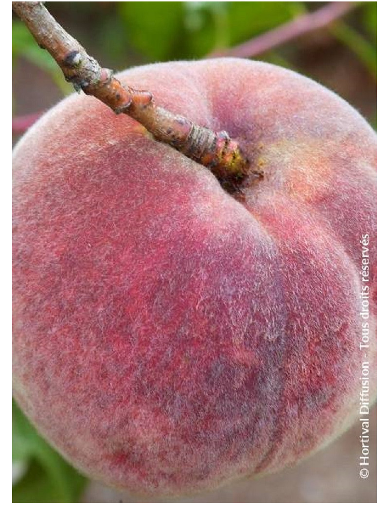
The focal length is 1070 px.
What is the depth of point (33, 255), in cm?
17.9
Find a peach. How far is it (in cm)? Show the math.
Pixel: (196, 279)
Endpoints: (132, 492), (259, 64)
Span in pixels = √((259 − 132)² + (492 − 64)²) = 446 px
Physical span ≈ 7.4 cm
Distance from the camera = focal length × physical span / span in pixels = 1070 × 7.4 / 446 = 17.8 cm
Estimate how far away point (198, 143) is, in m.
0.178
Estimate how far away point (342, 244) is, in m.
0.183
